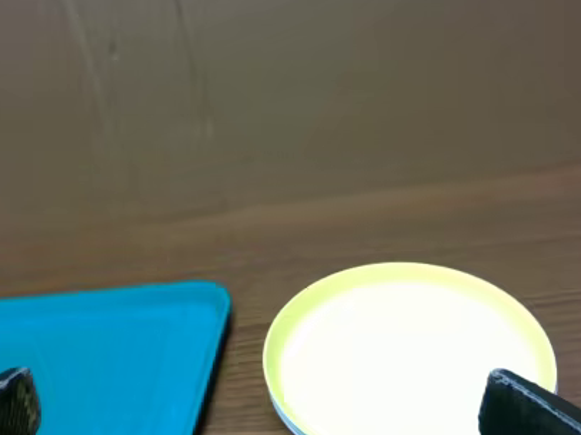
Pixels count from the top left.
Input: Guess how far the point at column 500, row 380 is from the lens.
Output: It's 9.1 centimetres away.
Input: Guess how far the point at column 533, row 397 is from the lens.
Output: It's 8.1 centimetres away.
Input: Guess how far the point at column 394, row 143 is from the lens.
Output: It's 58.8 centimetres away.
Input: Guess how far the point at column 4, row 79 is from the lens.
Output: It's 59.0 centimetres away.
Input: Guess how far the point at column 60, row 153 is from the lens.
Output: It's 62.8 centimetres away.
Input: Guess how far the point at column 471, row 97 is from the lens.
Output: It's 55.8 centimetres away.
